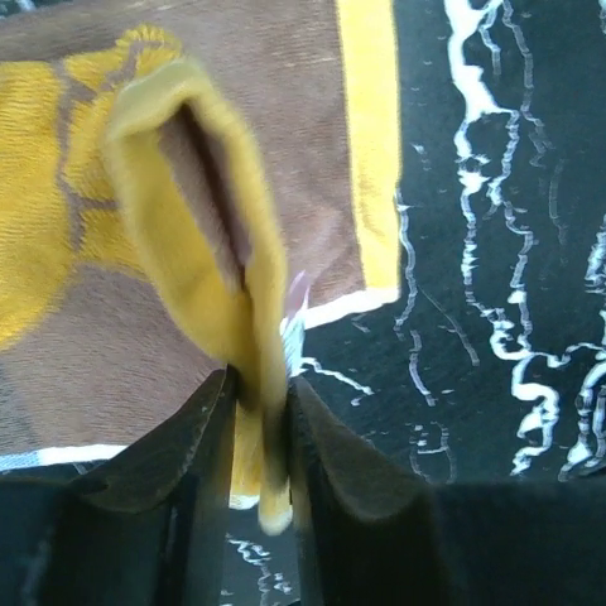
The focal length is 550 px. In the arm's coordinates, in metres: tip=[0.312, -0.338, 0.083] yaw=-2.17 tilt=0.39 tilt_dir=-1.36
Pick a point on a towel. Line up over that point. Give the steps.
Towel: at (68, 192)
Where the gripper would land: (258, 377)
Offset right in the image ≈ -0.043 m
Offset up in the image ≈ 0.038 m
Image right, in the arm's axes = (cos(yaw), sin(yaw)) = (cos(-2.17), sin(-2.17)) = (-0.564, -0.826)
Image up, in the arm's axes = (-sin(yaw), cos(yaw)) = (0.826, -0.564)
Move = offset right × image right + offset up × image up = -0.043 × (-0.564, -0.826) + 0.038 × (0.826, -0.564) = (0.056, 0.014) m
Goal = tip + move = (0.312, -0.338) + (0.056, 0.014) = (0.368, -0.324) m
Length of the move = √(0.056² + 0.014²) = 0.058 m
Lined up before moving (within 0.02 m)? 0.058 ≥ 0.02, so no
